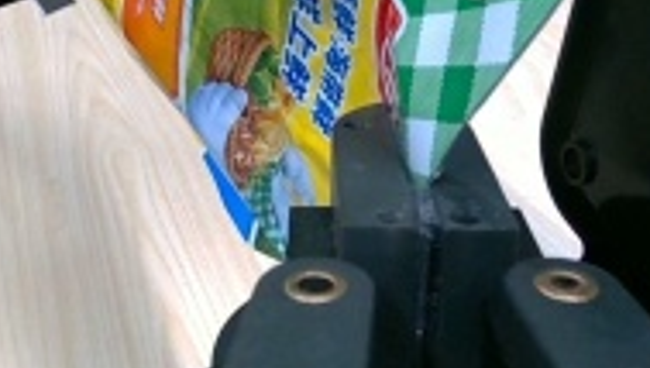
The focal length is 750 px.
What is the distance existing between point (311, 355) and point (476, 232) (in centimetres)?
2.6

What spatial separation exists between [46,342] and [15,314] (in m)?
0.023

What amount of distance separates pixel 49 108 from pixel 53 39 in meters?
0.074

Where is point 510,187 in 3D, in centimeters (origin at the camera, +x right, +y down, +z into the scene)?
(7.5, 0.1, 30.2)

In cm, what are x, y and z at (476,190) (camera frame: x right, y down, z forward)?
(1.8, 0.1, 8.8)

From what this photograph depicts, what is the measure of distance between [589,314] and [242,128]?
104mm

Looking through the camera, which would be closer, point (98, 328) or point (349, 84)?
point (349, 84)

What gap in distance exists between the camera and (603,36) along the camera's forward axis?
14.7 cm

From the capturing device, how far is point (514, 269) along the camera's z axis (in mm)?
75

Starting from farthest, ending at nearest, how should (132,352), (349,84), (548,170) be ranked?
1. (132,352)
2. (548,170)
3. (349,84)

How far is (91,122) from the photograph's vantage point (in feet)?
1.257

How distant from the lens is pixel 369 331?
6.6 cm

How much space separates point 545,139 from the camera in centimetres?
17.0

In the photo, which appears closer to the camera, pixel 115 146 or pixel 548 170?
pixel 548 170

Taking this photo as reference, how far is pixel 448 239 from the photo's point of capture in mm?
80

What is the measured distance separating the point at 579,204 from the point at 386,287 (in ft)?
0.321

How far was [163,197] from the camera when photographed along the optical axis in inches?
13.14

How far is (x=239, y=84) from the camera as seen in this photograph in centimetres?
15.5

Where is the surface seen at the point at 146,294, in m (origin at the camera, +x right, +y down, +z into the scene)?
(-0.069, 0.042, 0.295)

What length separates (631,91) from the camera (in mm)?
143

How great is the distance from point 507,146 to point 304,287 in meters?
0.258

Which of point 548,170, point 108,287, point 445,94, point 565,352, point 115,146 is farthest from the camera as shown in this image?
point 115,146

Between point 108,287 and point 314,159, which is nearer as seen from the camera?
point 314,159
